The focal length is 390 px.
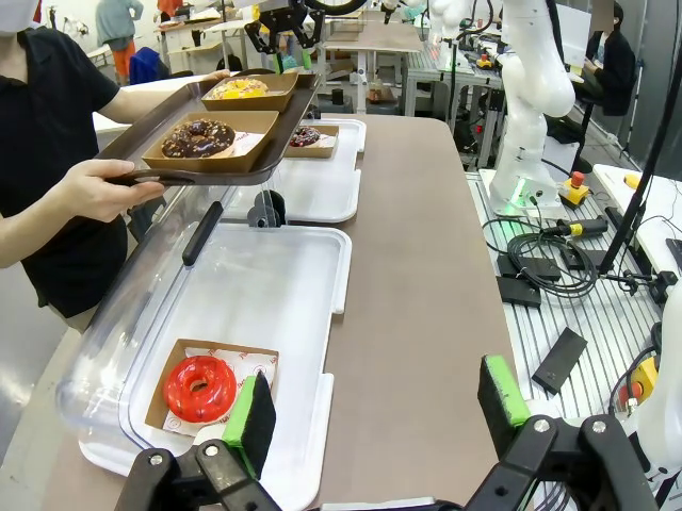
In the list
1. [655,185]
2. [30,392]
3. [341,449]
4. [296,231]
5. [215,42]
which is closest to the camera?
[341,449]

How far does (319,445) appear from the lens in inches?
15.36

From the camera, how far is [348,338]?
52.4 cm

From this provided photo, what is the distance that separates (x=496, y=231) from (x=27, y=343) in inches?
81.70

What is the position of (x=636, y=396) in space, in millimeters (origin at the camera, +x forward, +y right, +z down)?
(524, 538, 246)

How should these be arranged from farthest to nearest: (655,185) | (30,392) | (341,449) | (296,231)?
(30,392) → (655,185) → (296,231) → (341,449)

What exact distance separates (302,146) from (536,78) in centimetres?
57.8

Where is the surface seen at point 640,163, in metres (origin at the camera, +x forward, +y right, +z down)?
(2.842, 2.895, -0.941)

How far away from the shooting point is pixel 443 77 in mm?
2113

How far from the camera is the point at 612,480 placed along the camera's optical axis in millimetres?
61

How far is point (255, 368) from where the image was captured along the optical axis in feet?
1.51

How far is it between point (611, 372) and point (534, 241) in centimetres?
39.0

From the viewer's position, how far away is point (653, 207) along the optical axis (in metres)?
0.92

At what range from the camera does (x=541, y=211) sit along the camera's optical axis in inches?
37.87

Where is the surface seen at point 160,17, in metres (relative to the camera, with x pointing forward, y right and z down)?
(3.304, -1.958, -2.654)

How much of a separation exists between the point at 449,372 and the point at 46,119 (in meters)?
0.73

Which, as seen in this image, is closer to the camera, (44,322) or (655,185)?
(655,185)

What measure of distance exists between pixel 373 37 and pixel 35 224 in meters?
2.36

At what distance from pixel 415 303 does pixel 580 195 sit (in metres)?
0.77

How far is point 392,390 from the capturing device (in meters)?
0.47

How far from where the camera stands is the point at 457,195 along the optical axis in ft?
2.56

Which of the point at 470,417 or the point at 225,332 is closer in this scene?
the point at 470,417

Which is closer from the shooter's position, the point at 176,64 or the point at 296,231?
the point at 296,231
